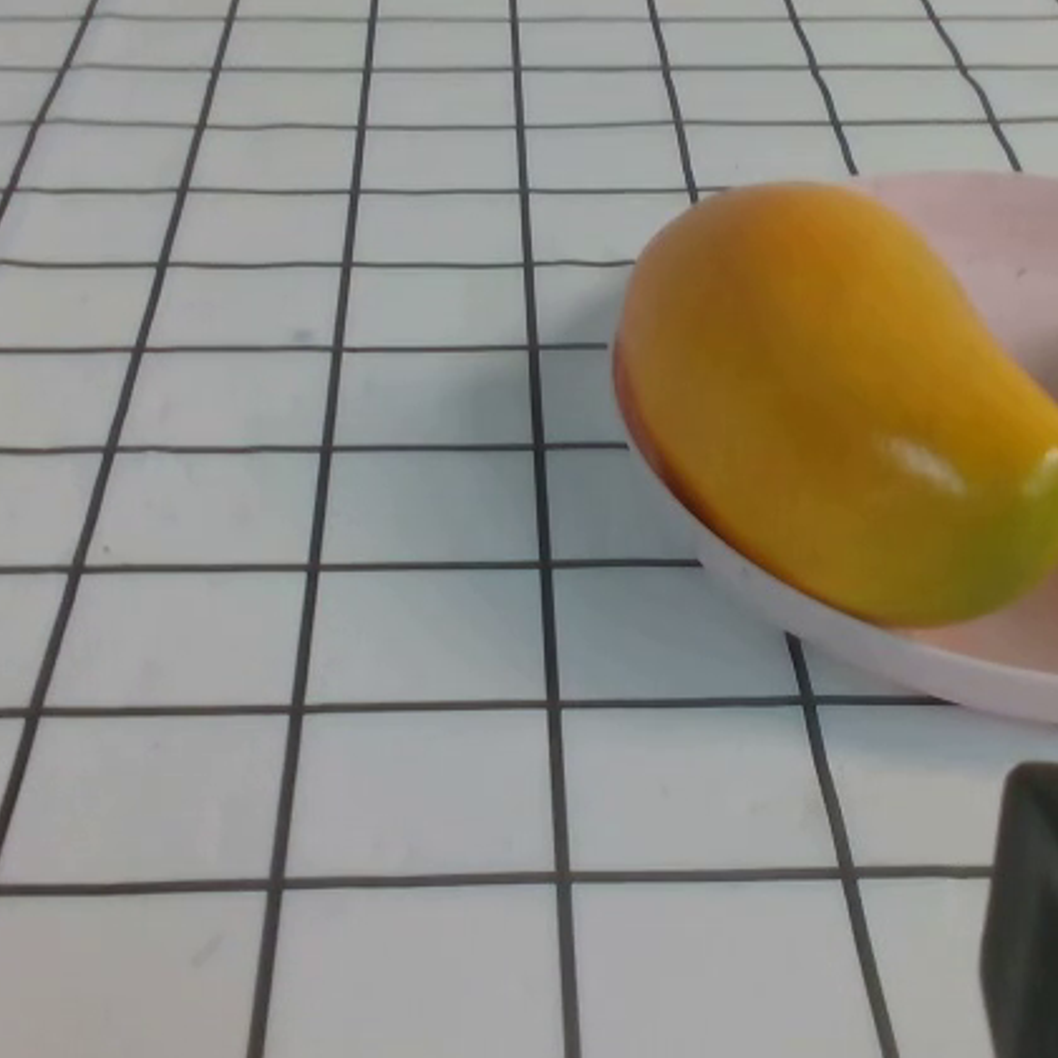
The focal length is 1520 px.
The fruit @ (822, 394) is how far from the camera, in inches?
10.5 in
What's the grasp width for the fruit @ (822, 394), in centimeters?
6.2 cm
